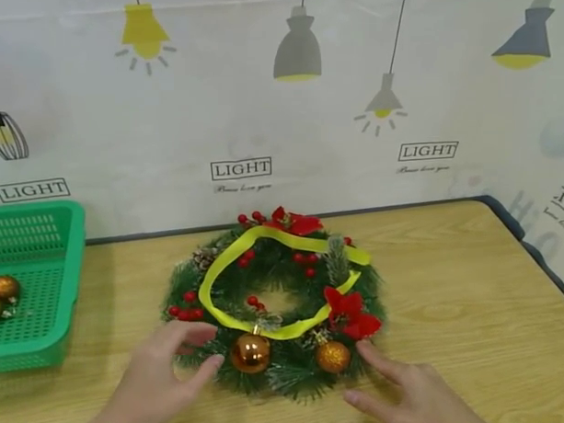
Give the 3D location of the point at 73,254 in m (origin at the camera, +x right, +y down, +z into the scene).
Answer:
(-0.258, 0.058, 0.556)

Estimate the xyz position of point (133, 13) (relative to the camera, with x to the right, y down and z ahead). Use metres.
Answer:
(-0.165, -0.242, 0.534)

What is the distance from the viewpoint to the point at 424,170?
30.41 inches

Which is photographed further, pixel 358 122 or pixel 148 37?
pixel 358 122

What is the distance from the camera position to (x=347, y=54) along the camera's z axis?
0.63 m

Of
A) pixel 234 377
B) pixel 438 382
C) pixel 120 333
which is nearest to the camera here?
pixel 438 382

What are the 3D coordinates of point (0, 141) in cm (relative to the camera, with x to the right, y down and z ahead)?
(-35.5, -9.8, 58.2)

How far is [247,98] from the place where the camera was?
2.082ft

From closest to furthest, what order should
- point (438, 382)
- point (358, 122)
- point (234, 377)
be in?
point (438, 382) → point (234, 377) → point (358, 122)

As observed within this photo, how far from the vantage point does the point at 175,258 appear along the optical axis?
2.312 feet

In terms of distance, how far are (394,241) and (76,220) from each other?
1.538ft

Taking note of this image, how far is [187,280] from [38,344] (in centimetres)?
19.1

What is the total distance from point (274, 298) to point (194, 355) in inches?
6.30

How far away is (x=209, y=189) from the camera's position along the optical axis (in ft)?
2.31

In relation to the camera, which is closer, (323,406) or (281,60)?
(323,406)

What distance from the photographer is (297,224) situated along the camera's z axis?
2.122 feet

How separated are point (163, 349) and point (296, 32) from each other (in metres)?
0.45

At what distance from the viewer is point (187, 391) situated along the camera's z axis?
0.40 meters

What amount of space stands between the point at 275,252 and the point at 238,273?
0.07 meters

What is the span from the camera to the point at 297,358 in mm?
518

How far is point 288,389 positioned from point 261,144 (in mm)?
377

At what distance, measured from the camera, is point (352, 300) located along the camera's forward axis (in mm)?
551

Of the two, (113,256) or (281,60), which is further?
(113,256)
